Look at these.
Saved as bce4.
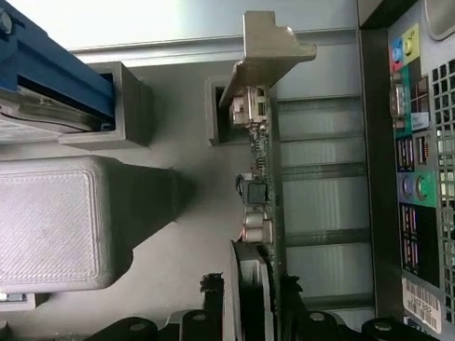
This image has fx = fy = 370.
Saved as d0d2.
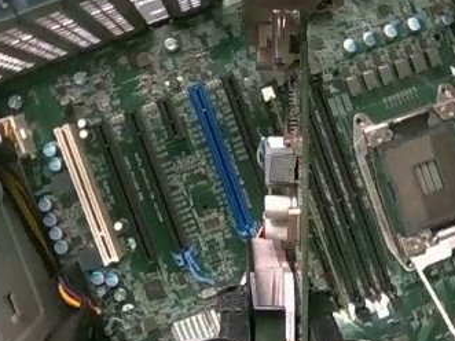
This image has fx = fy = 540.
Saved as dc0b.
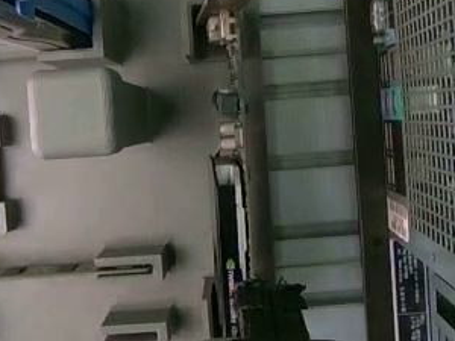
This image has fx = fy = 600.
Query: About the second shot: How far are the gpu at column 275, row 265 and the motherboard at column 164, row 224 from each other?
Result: Roughly 18.9 centimeters.
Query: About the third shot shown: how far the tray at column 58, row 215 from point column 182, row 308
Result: Straight line: 8.6 centimeters.
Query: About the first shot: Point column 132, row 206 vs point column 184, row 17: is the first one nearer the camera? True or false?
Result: True.
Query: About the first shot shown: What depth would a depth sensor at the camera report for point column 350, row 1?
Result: Approximately 21.5 centimeters.
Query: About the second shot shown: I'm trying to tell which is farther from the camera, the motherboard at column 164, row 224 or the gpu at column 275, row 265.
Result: Probably the motherboard.
